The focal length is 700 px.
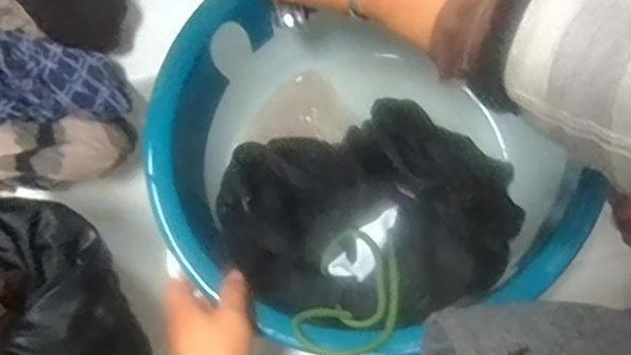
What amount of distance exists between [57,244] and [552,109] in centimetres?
39.3

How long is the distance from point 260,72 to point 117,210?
0.713 feet

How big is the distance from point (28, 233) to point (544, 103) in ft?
1.304

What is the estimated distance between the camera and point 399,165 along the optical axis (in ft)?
1.998

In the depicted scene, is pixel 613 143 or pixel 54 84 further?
pixel 54 84

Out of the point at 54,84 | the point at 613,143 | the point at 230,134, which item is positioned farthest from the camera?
the point at 230,134

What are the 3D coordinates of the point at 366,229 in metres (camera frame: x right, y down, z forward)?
(0.042, 0.043, 0.561)

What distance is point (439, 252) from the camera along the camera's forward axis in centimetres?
58.7

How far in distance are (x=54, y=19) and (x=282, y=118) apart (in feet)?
0.772

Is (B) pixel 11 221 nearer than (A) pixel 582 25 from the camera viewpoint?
No

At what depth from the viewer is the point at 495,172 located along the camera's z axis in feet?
2.095

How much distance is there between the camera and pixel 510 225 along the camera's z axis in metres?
0.623

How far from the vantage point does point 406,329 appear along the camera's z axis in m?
0.536

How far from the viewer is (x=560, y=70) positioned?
356mm

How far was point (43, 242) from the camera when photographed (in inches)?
21.61

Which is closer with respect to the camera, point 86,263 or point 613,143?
point 613,143

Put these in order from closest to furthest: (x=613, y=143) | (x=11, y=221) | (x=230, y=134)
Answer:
(x=613, y=143) < (x=11, y=221) < (x=230, y=134)

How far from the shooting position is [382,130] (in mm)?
622

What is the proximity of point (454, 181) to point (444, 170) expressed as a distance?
0.042 ft

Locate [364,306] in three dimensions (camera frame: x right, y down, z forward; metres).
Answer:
(0.040, 0.105, 0.559)

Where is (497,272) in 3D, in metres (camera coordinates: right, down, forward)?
(0.158, 0.083, 0.600)

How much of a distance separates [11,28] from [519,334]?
52.5 centimetres

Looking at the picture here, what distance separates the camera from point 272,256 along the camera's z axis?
0.600 meters
